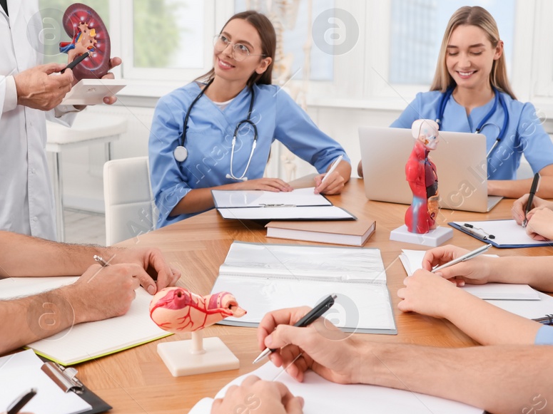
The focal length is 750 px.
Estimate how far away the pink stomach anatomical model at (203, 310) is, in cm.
121.5
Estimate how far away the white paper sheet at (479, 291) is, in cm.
159.4
